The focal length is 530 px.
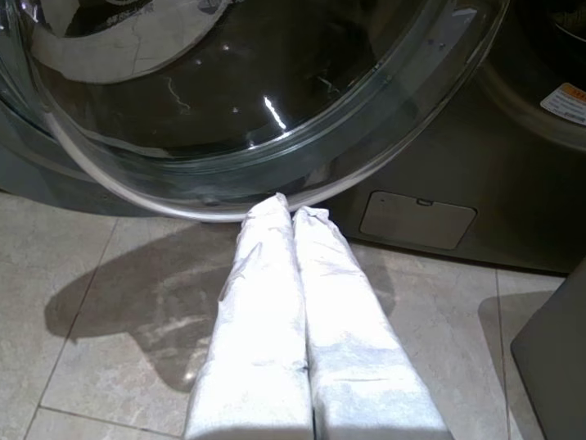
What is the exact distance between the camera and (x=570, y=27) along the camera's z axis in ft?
2.55

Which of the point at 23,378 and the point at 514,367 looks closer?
the point at 23,378

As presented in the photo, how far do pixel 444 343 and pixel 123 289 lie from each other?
0.53 m

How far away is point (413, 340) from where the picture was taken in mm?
867

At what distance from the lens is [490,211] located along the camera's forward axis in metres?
0.85

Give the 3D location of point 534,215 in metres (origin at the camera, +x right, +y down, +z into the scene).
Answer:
(0.363, -0.006, 0.847)

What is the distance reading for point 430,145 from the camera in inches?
30.05

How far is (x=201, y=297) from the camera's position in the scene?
0.87m

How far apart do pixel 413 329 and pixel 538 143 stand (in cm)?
33.6

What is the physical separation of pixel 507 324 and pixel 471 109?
38.6 centimetres

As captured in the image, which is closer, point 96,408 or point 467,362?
point 96,408

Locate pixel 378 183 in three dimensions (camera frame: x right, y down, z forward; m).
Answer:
(0.126, -0.053, 0.832)

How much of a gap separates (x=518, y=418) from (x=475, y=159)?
38.8 cm

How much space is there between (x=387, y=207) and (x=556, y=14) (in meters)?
0.35

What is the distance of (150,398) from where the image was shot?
2.485 ft

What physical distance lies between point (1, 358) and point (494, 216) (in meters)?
0.79

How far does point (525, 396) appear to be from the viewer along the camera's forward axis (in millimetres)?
827

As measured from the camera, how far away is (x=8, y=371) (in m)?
0.75

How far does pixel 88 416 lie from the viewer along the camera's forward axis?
0.73 m

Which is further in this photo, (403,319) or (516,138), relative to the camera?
(403,319)

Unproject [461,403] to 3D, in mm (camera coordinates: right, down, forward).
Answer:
(249, 277, 811)
